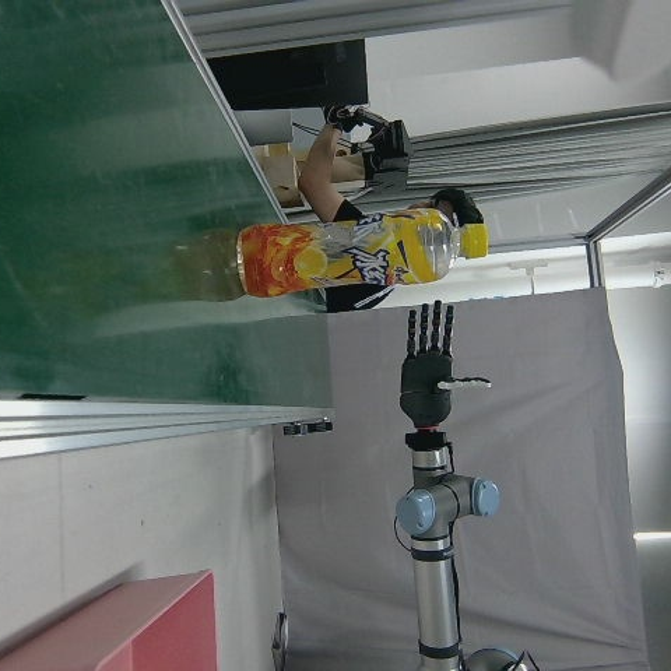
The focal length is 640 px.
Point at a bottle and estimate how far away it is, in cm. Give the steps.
Position in the image: (322, 257)
Edges: (360, 219), (365, 282)
Apparent size = √((365 - 360)² + (282 - 219)²) = 63 px
Real size ≈ 5.7 cm
Distance = focal length · real size / apparent size = 640 · 5.7 / 63 = 57.9 cm
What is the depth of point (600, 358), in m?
1.715
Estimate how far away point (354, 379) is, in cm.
178.2
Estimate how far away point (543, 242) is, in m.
1.755
